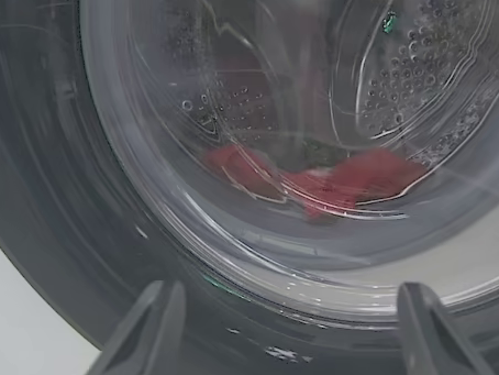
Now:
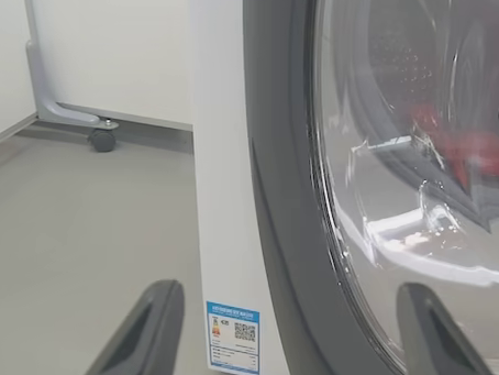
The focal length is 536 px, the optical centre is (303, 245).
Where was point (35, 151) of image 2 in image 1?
out of view
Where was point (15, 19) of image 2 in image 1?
out of view
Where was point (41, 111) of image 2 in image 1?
out of view
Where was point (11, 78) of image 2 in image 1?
out of view
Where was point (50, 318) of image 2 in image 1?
out of view
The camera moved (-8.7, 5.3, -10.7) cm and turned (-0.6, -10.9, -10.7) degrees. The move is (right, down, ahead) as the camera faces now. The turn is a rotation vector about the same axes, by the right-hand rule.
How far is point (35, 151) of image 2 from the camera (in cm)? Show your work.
In image 1: out of view, so can't triangulate
Estimated depth ≈ 122.0 cm
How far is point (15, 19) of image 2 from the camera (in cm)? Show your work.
In image 1: out of view, so can't triangulate
Estimated depth ≈ 109.3 cm
